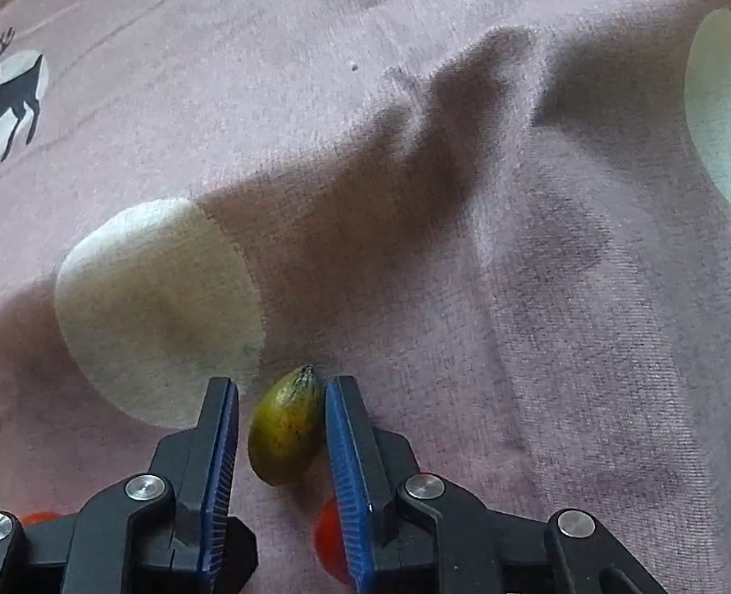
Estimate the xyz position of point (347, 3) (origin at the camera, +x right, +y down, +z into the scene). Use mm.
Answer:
(-3, -103, 158)

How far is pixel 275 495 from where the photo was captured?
4.98 inches

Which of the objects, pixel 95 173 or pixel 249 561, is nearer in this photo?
pixel 249 561

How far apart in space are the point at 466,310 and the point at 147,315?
0.273 feet

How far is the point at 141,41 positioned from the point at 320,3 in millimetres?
83

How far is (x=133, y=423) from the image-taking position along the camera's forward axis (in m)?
0.137

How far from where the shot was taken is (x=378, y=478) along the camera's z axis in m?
0.084

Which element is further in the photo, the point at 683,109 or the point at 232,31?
the point at 232,31

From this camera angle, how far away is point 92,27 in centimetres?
19.2

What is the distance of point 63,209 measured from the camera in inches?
6.21

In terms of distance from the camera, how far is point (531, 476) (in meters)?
0.097

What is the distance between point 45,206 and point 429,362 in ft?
0.496

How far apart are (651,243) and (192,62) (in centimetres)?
16.6

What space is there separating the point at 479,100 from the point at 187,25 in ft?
0.453

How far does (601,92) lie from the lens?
0.100m

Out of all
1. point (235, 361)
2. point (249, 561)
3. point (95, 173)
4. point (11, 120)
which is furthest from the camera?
point (11, 120)

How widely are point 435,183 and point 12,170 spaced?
7.39 inches

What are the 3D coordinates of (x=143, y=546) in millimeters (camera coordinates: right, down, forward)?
(-33, 40, 66)

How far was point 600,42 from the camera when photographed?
9.8cm

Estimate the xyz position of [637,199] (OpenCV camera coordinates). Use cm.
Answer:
(6.1, -2.0, 9.9)

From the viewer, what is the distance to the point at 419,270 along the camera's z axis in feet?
0.383

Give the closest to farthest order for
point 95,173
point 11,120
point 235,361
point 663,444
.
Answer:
point 663,444
point 235,361
point 95,173
point 11,120

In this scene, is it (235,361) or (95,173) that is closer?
(235,361)
